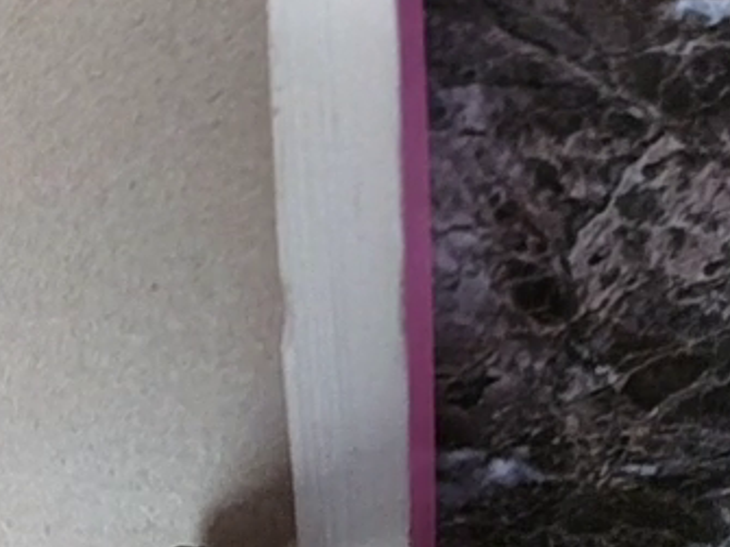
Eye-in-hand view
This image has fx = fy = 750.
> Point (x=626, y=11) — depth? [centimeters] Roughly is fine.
It's 9 centimeters away.
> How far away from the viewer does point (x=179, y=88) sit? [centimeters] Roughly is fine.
Somewhere near 10 centimeters.
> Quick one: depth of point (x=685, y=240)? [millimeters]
Roughly 90 millimeters.
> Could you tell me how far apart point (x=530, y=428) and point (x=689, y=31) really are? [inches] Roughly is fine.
It comes to 2 inches.
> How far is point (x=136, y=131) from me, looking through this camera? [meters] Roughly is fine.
That's 0.10 meters.
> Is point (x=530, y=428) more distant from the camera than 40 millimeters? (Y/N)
Y
